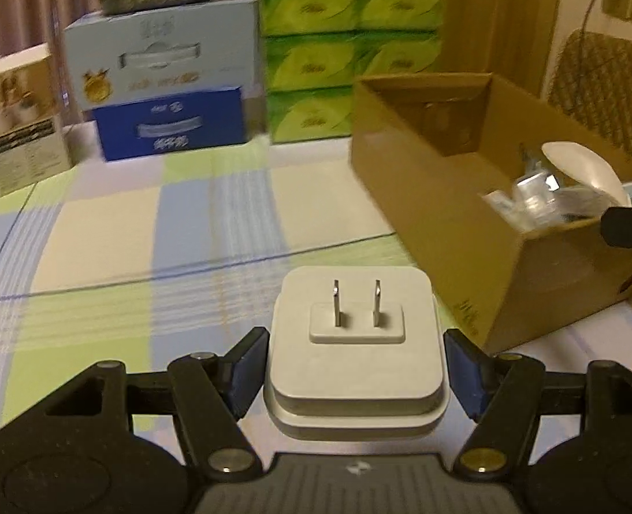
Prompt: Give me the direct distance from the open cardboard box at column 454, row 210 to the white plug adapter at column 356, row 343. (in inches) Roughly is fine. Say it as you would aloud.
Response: Nine inches

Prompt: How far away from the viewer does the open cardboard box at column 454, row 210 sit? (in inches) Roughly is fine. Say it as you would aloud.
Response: Thirteen inches

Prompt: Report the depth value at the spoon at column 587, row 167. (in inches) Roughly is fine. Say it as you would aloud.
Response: Seven inches

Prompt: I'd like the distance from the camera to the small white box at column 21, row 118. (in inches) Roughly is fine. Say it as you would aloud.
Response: Nineteen inches

